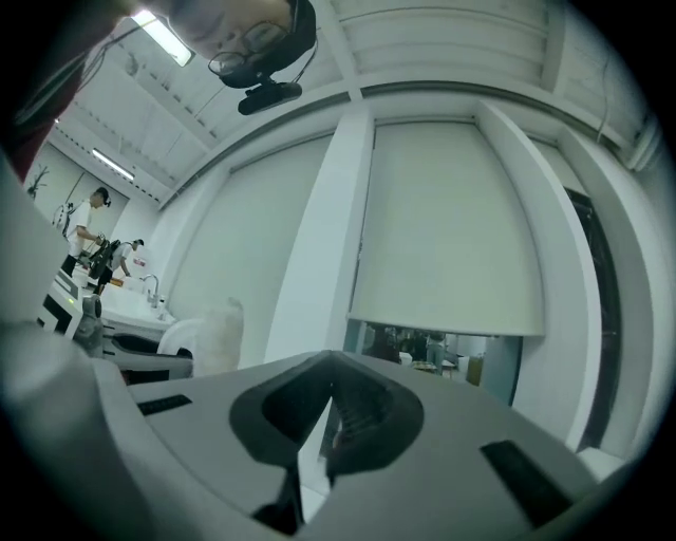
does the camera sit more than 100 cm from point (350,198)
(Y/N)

N

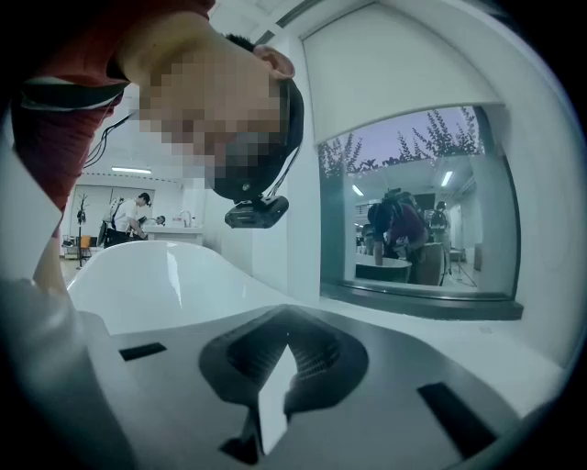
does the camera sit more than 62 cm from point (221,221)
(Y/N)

Y

